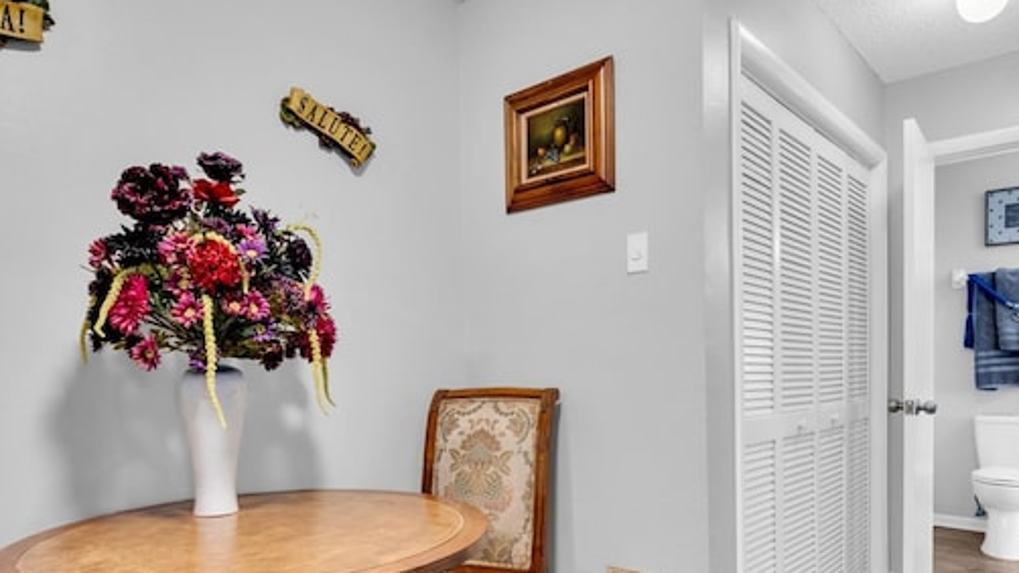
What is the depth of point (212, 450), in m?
1.392
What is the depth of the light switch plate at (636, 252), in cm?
190.3
